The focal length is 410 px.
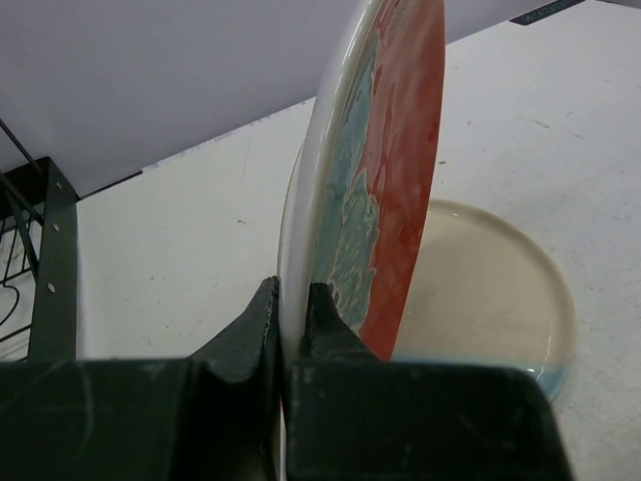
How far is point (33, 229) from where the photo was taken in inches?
18.20

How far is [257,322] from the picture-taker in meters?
0.101

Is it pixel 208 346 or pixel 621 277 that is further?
pixel 621 277

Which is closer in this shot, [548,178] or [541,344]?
[541,344]

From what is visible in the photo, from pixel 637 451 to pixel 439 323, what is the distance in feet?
0.389

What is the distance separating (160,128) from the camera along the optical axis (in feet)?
1.725

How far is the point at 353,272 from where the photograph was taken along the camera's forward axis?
0.594 ft

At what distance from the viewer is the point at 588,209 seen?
32.7 cm

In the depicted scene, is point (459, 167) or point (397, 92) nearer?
point (397, 92)

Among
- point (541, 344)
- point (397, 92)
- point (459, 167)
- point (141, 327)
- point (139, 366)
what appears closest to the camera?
point (139, 366)

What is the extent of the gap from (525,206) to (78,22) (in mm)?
480

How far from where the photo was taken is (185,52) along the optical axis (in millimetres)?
484

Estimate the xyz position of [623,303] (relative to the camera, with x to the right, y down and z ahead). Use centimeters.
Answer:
(19.9, 4.2, 26.7)

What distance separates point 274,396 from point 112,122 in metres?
0.512

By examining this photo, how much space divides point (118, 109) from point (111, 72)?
1.74 inches

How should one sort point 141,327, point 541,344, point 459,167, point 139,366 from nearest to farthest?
point 139,366, point 541,344, point 141,327, point 459,167

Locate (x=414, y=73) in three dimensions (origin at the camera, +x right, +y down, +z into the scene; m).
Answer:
(0.041, -0.072, 0.178)

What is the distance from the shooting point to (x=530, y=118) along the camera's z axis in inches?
16.70

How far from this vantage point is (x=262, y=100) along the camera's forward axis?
0.557 meters

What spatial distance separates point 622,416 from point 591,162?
0.750ft

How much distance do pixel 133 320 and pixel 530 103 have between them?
454mm

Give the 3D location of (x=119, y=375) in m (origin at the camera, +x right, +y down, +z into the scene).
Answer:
(-0.016, 0.011, 0.033)

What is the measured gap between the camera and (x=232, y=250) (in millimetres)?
376
